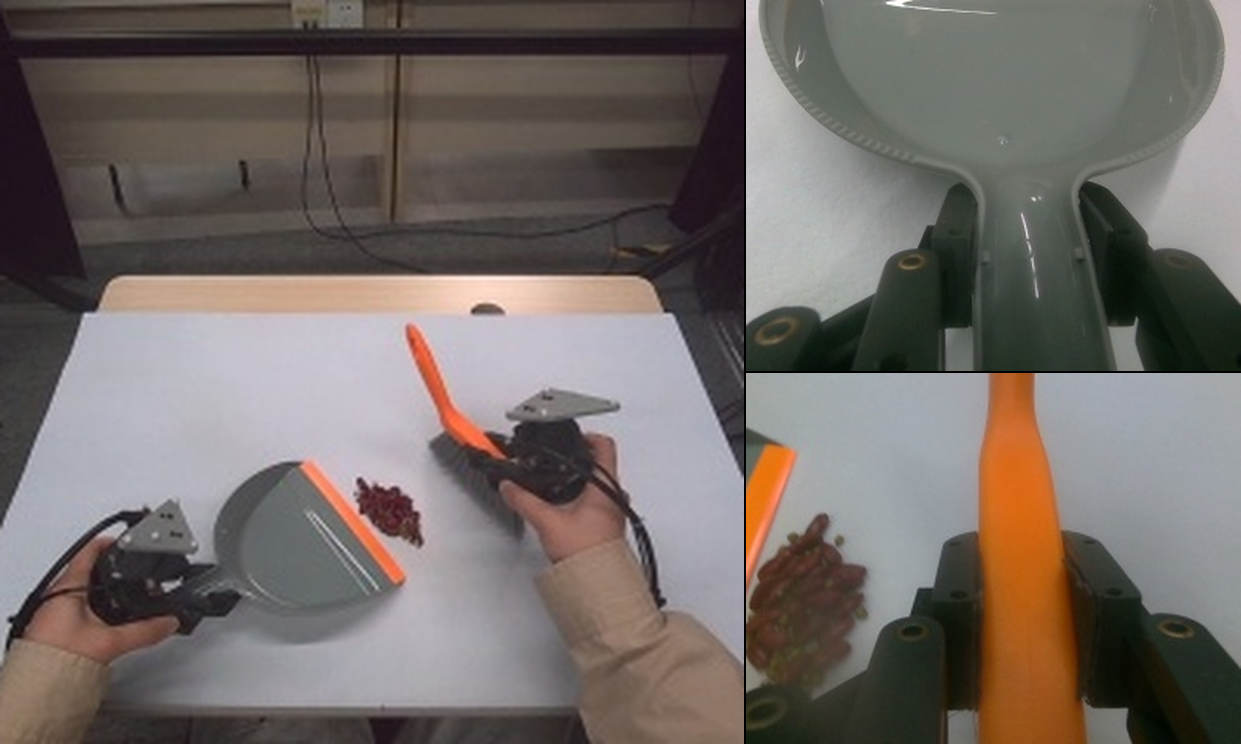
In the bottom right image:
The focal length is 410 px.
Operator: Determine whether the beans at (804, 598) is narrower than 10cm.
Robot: Yes.
